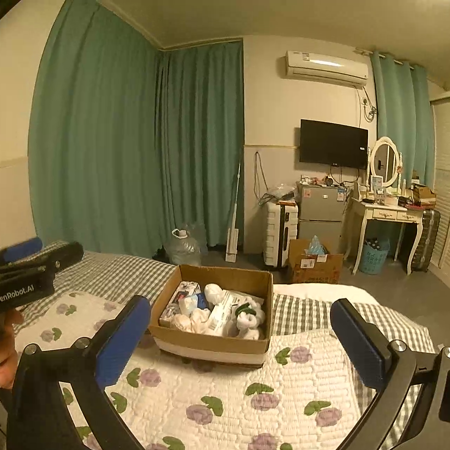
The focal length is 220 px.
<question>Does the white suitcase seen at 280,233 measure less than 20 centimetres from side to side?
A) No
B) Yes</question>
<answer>A) No</answer>
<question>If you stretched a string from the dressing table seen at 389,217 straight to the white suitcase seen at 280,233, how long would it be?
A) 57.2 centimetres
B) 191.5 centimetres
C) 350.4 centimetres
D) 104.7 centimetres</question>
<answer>D) 104.7 centimetres</answer>
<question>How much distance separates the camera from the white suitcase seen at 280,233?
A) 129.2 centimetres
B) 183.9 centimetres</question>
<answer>B) 183.9 centimetres</answer>
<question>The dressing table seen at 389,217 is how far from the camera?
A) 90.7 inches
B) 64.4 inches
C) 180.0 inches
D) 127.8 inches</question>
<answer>B) 64.4 inches</answer>
